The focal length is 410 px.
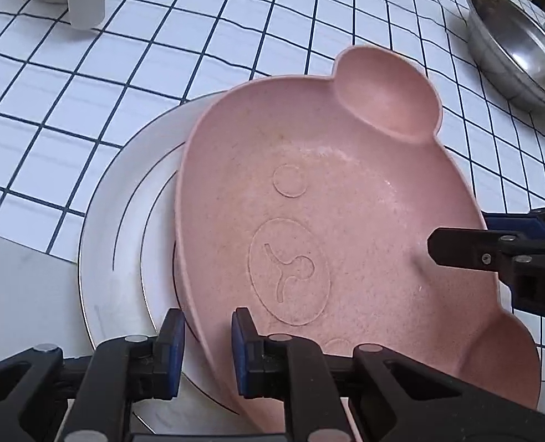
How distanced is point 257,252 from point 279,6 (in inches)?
9.52

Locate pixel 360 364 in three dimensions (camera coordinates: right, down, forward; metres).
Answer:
(0.022, 0.034, 0.094)

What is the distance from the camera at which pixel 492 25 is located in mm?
421

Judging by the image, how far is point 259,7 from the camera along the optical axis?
31.8 centimetres

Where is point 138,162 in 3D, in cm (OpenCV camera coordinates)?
(-6.5, -2.9, 19.4)

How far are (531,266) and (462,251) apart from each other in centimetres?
4.3

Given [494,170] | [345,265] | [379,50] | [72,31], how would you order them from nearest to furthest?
1. [345,265]
2. [379,50]
3. [72,31]
4. [494,170]

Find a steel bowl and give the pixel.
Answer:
[517, 55]

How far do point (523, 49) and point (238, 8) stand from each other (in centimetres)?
37.6

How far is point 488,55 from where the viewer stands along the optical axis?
1.178ft

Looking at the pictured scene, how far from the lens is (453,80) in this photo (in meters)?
0.361

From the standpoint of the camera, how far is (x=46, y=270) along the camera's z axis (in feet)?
0.606

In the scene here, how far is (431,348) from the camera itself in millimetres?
199

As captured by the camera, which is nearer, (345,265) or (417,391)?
(417,391)

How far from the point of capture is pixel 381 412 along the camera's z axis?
76mm

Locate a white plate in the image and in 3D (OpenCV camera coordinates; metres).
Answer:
[123,248], at (-0.068, 0.013, 0.180)

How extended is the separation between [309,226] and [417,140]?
0.274 ft

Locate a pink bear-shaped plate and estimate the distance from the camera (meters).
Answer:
[324,210], 0.214 meters

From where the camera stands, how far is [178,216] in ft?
0.527

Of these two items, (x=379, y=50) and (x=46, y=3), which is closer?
(x=379, y=50)
